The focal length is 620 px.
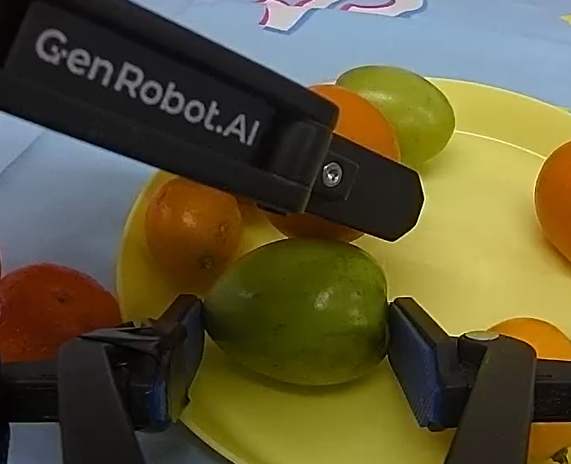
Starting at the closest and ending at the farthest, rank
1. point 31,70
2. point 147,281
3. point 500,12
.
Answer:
point 31,70 → point 147,281 → point 500,12

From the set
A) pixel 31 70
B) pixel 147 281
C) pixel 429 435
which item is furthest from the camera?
pixel 147 281

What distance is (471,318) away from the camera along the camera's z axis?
0.583 ft

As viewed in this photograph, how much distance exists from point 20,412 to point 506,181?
0.187m

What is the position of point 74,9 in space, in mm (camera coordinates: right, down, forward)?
(-26, -26, 70)

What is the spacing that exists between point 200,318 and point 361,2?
0.945 ft

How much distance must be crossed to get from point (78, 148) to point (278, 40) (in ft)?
0.429

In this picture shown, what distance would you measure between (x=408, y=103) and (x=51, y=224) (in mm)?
137

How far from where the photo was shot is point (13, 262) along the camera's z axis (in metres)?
0.207

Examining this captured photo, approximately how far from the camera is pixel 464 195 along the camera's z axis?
0.718 feet

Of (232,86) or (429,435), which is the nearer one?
(232,86)

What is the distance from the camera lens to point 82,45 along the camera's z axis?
0.073 m

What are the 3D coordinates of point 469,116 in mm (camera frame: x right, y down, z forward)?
(75, -46, 243)

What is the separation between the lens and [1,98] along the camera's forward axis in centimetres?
6.9

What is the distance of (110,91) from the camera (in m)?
0.077

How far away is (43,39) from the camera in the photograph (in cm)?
6.9

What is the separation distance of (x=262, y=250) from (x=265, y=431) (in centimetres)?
4.8

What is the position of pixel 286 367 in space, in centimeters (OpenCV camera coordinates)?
(0.0, 3.0, 13.6)

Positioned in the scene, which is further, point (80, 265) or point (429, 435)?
point (80, 265)

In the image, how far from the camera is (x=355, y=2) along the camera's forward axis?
1.207 ft

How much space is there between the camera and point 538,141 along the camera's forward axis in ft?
0.751

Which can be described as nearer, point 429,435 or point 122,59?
point 122,59

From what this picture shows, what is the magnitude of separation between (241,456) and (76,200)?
0.436ft
